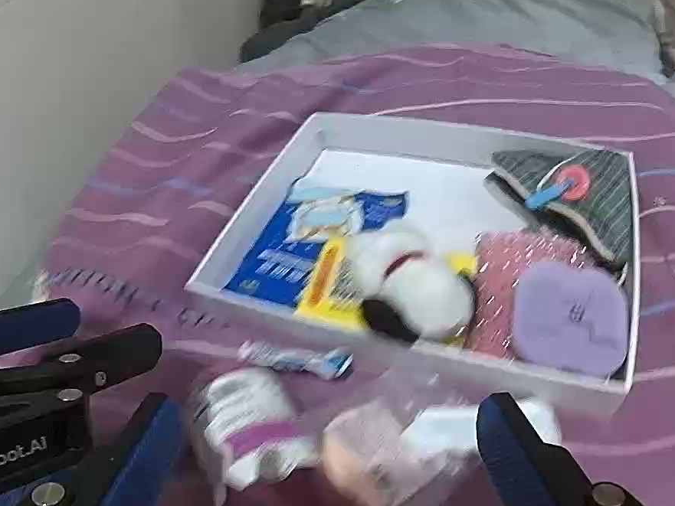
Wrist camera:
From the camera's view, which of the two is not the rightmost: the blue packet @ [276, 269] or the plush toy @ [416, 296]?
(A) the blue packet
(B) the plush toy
A
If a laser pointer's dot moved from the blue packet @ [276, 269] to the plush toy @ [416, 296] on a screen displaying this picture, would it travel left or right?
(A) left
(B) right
B
